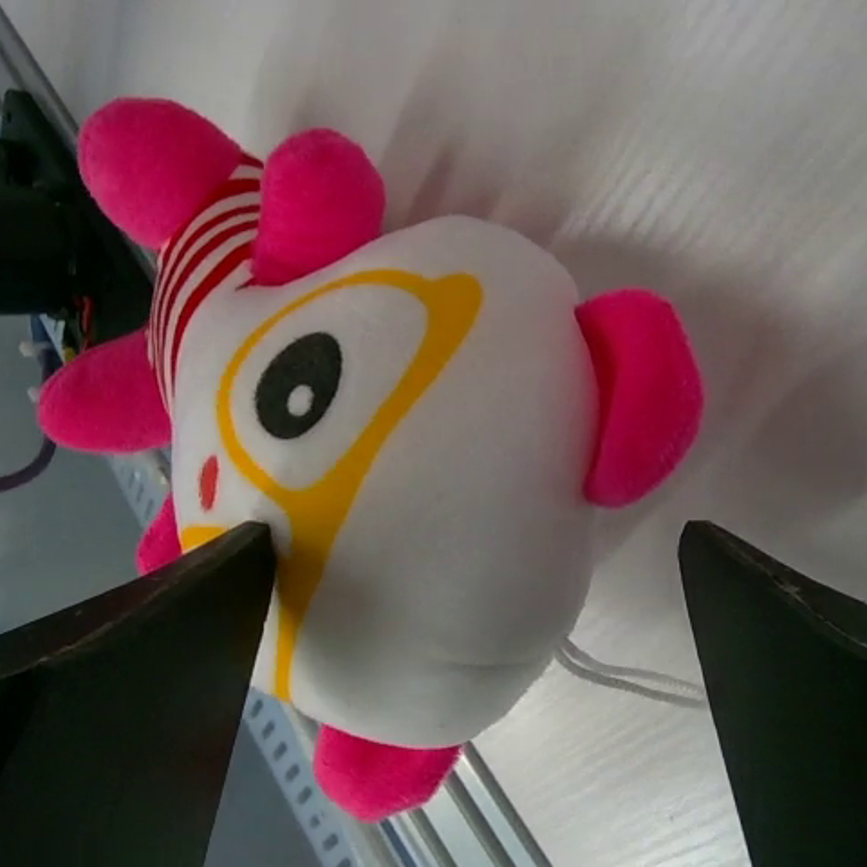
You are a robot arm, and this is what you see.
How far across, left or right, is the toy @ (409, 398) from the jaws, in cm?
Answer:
left 1.1 cm
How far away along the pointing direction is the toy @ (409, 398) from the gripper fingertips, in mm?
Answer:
5 mm
